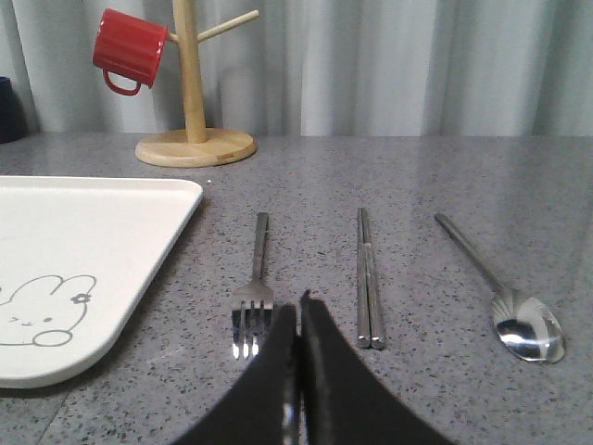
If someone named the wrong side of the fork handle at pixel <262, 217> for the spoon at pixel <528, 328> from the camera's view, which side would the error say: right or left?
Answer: left
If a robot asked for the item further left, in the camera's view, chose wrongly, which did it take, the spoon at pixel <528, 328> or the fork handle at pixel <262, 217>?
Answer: the spoon
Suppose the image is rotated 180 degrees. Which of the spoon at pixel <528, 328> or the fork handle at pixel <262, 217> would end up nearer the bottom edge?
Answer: the fork handle
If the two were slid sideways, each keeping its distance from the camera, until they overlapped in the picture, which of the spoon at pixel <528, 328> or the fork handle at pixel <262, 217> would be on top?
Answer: the spoon
